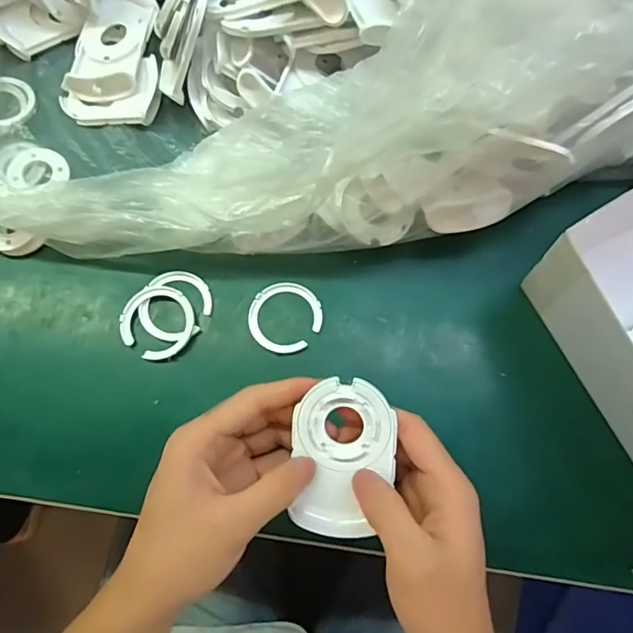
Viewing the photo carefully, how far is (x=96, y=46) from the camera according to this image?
1.381ft

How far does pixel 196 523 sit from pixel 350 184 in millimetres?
232

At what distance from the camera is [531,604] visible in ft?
2.55

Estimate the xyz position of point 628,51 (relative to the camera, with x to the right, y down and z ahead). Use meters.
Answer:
(0.171, -0.146, 0.278)

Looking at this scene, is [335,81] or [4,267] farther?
[4,267]

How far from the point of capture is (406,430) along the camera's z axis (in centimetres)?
27.6

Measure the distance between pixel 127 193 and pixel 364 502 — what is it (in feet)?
0.82

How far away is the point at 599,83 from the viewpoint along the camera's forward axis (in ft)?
0.96

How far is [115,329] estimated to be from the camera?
35.7 cm

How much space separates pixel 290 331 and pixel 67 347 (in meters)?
0.16

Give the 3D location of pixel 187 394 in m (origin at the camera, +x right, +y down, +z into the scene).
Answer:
(-0.088, 0.053, 0.345)

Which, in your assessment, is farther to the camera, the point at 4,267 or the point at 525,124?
the point at 4,267

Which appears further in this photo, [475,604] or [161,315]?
[161,315]

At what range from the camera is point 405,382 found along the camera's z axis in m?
0.34

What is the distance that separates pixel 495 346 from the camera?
1.149 ft

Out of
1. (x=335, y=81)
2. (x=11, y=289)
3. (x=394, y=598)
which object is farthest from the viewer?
(x=11, y=289)

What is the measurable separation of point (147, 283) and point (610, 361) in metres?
0.30

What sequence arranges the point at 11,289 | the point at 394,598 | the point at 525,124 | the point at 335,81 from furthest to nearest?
the point at 11,289
the point at 335,81
the point at 525,124
the point at 394,598

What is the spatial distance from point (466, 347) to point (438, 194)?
11.0 cm

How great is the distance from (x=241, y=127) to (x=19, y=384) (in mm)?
230

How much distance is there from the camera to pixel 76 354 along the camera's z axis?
13.79 inches

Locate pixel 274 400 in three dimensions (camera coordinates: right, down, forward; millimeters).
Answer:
(-23, 46, 280)

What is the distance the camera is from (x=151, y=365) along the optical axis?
34.9 cm
